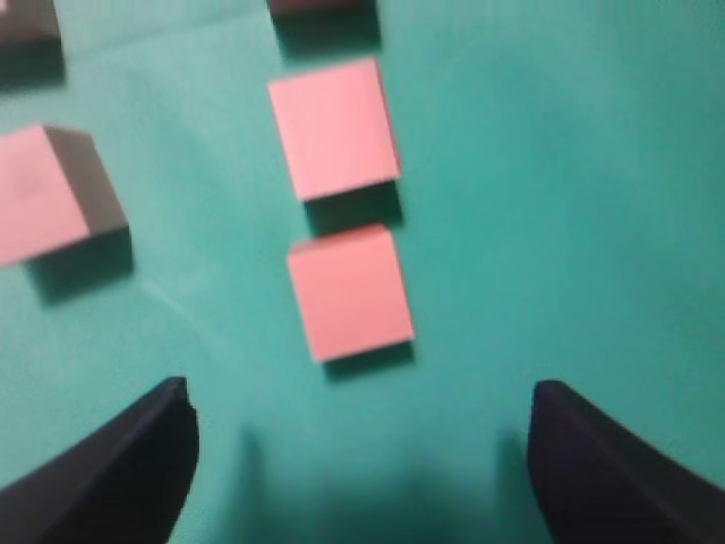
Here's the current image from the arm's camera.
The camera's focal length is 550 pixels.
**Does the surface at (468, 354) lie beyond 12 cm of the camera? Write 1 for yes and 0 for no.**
1

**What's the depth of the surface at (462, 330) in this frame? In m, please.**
0.191 m

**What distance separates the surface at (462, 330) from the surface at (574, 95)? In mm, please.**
85 mm

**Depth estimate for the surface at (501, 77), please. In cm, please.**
17.8 cm

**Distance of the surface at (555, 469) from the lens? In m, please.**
0.088 m

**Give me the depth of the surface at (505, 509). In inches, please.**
7.9 in

